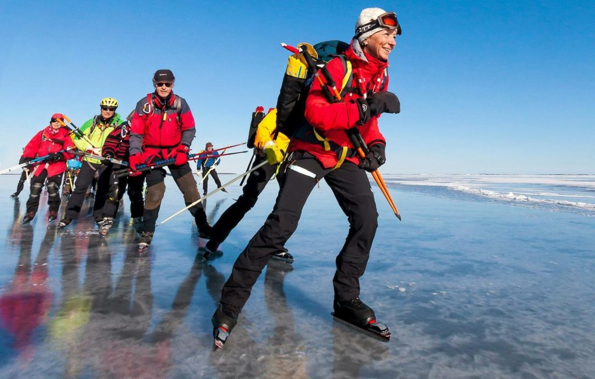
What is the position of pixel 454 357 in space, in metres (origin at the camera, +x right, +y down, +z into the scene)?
(0.88, 0.95, 2.24)

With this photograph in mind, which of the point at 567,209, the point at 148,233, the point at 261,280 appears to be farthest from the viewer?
the point at 567,209

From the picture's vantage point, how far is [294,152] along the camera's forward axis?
294 cm

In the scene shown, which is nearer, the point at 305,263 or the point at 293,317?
the point at 293,317

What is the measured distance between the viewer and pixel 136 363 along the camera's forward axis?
2.09 m

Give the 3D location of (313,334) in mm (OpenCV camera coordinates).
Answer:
(102, 920, 2527)

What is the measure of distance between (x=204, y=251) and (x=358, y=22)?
9.87 feet

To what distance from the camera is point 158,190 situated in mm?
5422

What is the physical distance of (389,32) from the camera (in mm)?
2729

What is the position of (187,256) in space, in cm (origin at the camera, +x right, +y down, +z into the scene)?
(-128, 78, 462)

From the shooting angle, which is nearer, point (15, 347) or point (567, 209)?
point (15, 347)

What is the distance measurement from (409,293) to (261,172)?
2.06 meters

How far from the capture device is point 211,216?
28.1 ft

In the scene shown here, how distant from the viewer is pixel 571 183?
29.7m

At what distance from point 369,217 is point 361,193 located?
184 millimetres

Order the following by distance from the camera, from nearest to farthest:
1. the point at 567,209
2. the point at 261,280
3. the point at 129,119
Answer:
1. the point at 261,280
2. the point at 129,119
3. the point at 567,209

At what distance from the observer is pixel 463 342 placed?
7.98 ft

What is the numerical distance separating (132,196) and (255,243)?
15.7 ft

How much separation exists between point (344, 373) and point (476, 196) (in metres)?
13.7

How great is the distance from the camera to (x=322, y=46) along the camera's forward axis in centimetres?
318

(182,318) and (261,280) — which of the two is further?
(261,280)

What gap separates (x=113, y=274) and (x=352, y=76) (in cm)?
289

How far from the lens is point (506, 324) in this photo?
2.71 m
